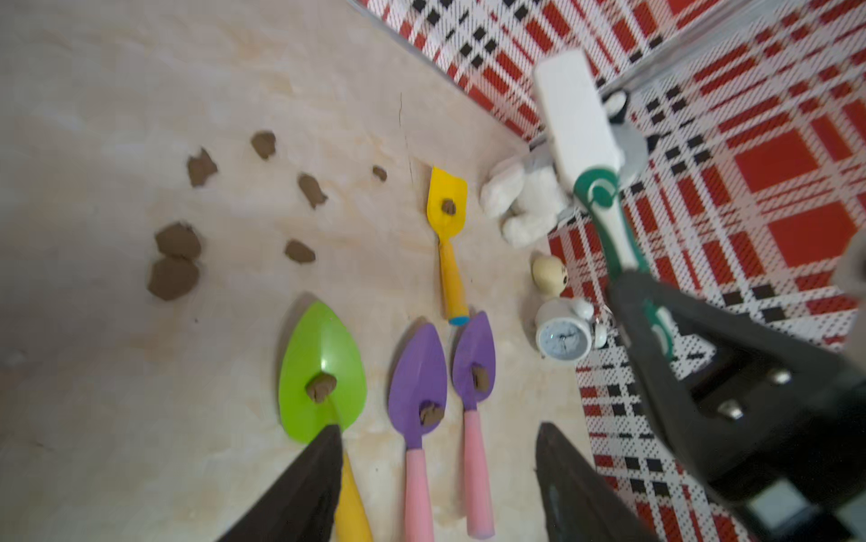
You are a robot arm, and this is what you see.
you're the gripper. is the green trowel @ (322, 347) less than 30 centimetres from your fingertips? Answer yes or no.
yes
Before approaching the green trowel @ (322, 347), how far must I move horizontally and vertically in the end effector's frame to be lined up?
9.7 centimetres to the left, 8.5 centimetres down
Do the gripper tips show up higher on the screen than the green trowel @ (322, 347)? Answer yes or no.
no
